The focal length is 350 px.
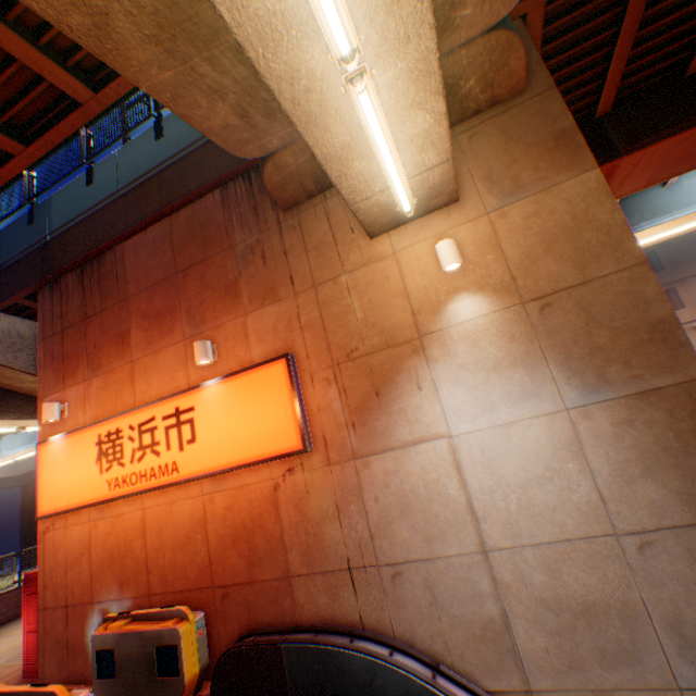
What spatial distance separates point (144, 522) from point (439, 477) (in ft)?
18.8

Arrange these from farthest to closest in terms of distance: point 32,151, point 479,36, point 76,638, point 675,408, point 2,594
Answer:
point 2,594 > point 76,638 > point 32,151 > point 479,36 > point 675,408

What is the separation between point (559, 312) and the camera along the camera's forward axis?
469cm

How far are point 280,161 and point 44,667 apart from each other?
10823 millimetres

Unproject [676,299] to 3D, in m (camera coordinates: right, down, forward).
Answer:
(23.20, -3.41, 24.55)

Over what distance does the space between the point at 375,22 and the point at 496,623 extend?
6509 millimetres

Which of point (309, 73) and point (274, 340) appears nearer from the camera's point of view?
point (309, 73)

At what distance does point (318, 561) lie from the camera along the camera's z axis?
17.5ft

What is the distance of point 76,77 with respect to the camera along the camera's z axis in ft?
17.7

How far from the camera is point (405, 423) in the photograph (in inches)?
204

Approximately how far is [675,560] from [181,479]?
7.08 meters

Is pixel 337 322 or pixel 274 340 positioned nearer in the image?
pixel 337 322

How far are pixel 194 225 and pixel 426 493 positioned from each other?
6.99 m

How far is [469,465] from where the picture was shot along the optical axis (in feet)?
15.7

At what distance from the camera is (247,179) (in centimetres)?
720

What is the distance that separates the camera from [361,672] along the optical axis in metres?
4.38

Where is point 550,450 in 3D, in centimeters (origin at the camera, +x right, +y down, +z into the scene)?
(260, 132, 446)

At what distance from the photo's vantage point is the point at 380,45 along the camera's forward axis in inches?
119

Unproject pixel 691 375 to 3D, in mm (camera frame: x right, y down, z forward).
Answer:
(4017, 325, 4074)

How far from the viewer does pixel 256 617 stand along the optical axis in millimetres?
5539

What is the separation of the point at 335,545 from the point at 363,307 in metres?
3.72

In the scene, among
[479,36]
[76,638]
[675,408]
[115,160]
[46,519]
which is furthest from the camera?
[115,160]
